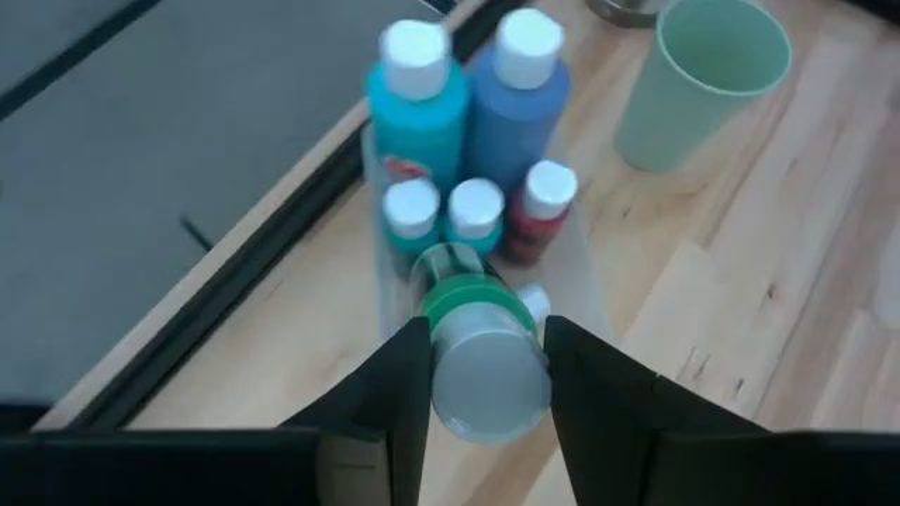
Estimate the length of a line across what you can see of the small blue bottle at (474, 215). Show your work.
Physical size ≈ 2.9 cm
Edges: (448, 209), (501, 222)
Apparent size = sqrt((501 - 448)^2 + (222 - 209)^2) = 55 px
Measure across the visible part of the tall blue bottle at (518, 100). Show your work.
Physical size ≈ 4.6 cm
Edges: (471, 80), (559, 118)
Apparent size = sqrt((559 - 471)^2 + (118 - 80)^2) = 96 px
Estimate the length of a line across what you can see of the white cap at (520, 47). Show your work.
Physical size ≈ 2.8 cm
Edges: (496, 39), (556, 59)
Apparent size = sqrt((556 - 496)^2 + (59 - 39)^2) = 63 px
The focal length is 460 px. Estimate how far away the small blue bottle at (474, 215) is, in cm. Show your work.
Depth = focal length * physical size / apparent size = 460 * 2.9 / 55 = 24.3 cm
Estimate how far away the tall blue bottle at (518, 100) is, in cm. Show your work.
Depth = focal length * physical size / apparent size = 460 * 4.6 / 96 = 22.0 cm
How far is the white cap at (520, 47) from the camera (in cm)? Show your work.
Depth = focal length * physical size / apparent size = 460 * 2.8 / 63 = 20.4 cm
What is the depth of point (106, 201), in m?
1.273
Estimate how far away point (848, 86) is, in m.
0.401
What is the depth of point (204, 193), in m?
1.291
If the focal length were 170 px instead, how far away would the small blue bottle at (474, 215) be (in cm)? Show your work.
Depth = focal length * physical size / apparent size = 170 * 2.9 / 55 = 9.0 cm
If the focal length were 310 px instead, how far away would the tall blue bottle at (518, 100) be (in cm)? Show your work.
Depth = focal length * physical size / apparent size = 310 * 4.6 / 96 = 14.9 cm
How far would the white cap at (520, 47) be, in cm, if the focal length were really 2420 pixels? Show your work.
Depth = focal length * physical size / apparent size = 2420 * 2.8 / 63 = 107.6 cm
